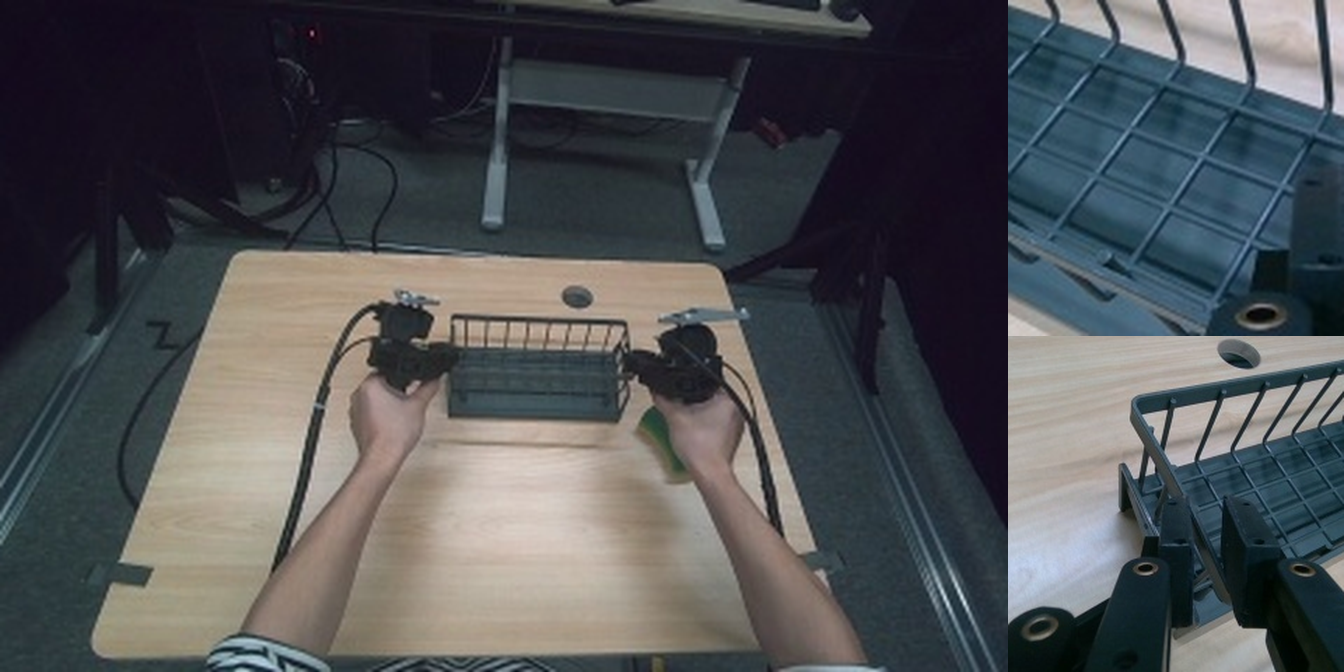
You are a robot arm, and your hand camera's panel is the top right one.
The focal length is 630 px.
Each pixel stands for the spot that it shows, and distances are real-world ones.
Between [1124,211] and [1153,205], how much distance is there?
10 mm

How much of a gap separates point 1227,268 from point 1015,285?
82mm

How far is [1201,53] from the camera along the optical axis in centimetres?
27.7

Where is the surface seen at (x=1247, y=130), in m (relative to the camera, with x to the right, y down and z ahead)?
(0.025, -0.013, 0.217)

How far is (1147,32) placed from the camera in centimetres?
29.4

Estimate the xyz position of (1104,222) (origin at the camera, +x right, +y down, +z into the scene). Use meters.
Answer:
(-0.022, 0.018, 0.216)

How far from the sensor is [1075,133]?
23.9cm

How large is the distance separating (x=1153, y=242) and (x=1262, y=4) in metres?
0.13

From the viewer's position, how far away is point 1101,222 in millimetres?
216

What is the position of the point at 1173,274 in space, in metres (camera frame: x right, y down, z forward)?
(0.000, 0.033, 0.200)

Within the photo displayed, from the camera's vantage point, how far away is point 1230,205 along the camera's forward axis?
20.5cm

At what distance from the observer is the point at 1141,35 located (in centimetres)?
29.3

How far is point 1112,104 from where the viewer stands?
0.791ft

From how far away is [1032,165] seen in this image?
9.27 inches

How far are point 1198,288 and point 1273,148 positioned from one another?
0.05 metres

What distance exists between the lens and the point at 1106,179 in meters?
0.22
